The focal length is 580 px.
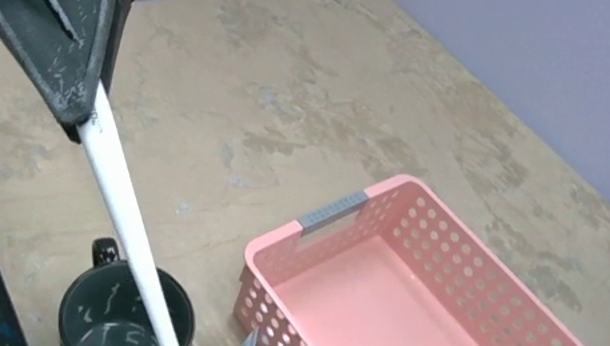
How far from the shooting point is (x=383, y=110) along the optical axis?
2.538ft

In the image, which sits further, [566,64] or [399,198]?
[566,64]

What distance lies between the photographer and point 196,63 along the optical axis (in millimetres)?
719

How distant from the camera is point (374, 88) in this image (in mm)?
798

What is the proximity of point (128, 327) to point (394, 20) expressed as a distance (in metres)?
0.671

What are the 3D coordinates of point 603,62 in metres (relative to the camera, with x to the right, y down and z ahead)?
(0.355, -0.131, 0.765)

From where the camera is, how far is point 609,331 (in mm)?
634

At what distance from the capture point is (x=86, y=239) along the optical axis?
1.638 ft

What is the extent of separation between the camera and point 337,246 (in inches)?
22.21

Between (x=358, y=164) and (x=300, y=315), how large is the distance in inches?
8.90

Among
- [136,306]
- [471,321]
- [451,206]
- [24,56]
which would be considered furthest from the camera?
[451,206]

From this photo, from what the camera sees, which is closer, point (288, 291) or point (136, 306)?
point (136, 306)

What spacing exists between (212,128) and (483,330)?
0.345 metres

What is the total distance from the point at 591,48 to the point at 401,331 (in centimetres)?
45.5

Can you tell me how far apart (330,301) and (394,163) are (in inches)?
8.90

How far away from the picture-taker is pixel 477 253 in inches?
21.16

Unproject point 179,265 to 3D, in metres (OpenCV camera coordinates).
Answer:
(-0.115, 0.084, 0.515)

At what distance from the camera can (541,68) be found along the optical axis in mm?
827

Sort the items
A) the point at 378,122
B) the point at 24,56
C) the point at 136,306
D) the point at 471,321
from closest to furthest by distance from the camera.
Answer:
the point at 24,56, the point at 136,306, the point at 471,321, the point at 378,122

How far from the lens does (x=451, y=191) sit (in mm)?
706

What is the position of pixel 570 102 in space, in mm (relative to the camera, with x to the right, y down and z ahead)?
(335, -88, 805)

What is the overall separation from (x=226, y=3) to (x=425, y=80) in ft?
0.980

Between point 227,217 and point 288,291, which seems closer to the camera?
point 288,291
